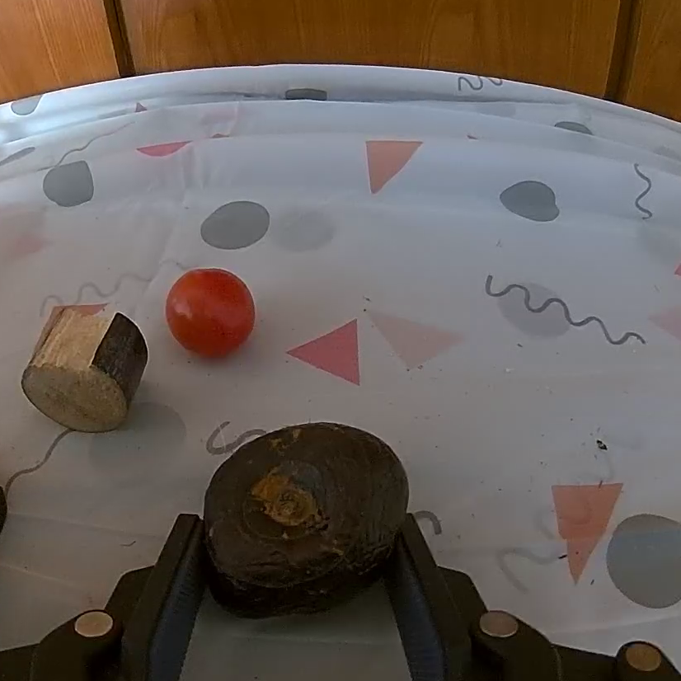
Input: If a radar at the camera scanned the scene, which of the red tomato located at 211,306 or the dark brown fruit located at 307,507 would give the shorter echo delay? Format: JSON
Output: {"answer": "the dark brown fruit"}
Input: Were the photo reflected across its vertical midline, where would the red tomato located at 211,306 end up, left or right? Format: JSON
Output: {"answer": "right"}
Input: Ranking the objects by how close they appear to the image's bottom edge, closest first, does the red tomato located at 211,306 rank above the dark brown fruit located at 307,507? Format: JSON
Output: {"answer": "no"}
